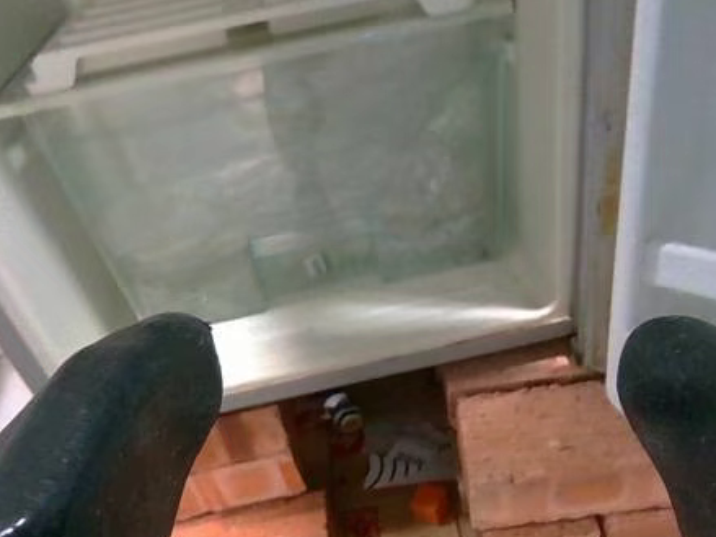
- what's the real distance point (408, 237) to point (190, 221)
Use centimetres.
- ~18.8 cm
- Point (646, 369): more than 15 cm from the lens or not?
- nope
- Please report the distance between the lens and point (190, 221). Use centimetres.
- It's roughly 55.4 cm from the lens.
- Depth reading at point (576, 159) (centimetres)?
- Point (576, 159) sits about 44.8 cm away.
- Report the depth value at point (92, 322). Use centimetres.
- That's 57.1 cm.
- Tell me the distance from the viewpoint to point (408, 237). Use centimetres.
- Its depth is about 59.3 cm.
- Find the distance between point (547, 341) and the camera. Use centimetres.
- 57.2 cm.
